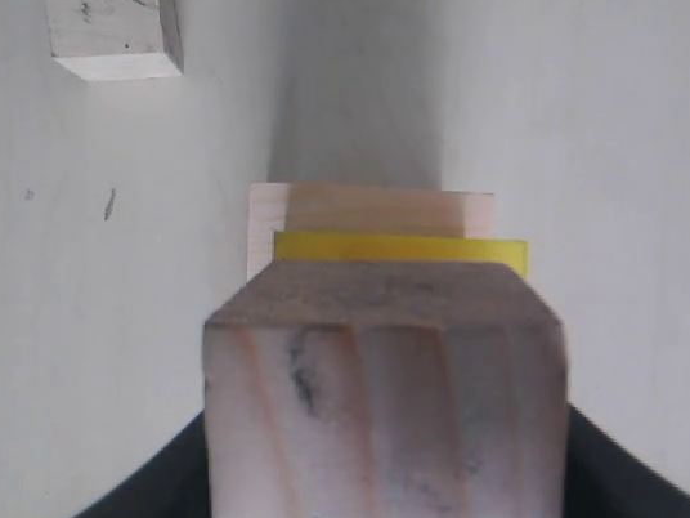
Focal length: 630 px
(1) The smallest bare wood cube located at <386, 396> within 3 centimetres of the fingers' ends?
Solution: no
